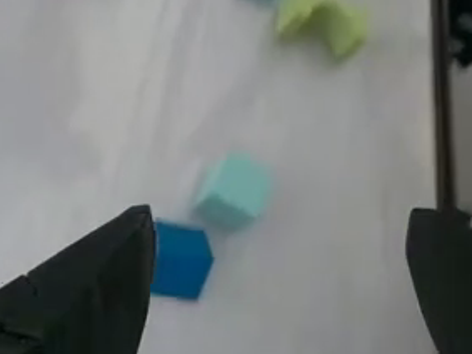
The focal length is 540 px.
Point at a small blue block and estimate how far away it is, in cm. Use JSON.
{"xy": [184, 249], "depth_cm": 27.9}
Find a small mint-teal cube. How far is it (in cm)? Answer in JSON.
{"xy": [236, 187], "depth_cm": 29.1}
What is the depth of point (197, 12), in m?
0.366
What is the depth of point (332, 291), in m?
0.325
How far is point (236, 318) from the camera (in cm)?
29.3
